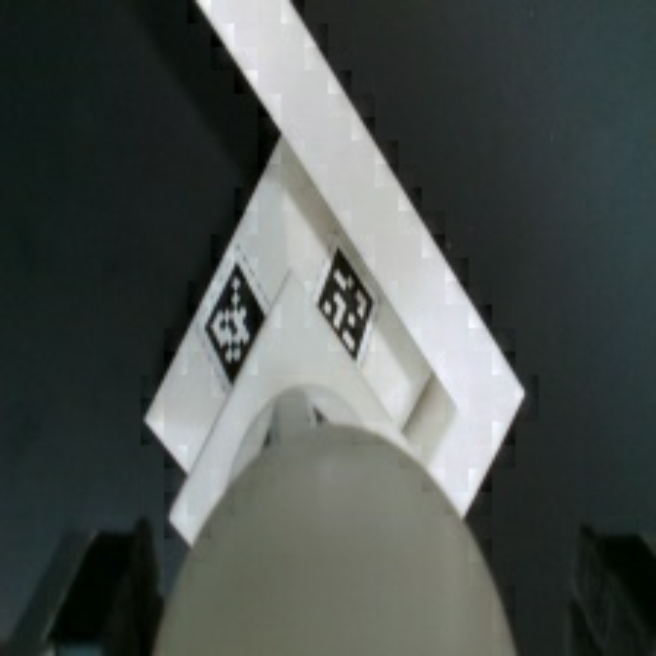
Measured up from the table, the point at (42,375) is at 0.0 centimetres.
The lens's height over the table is 19.6 centimetres.
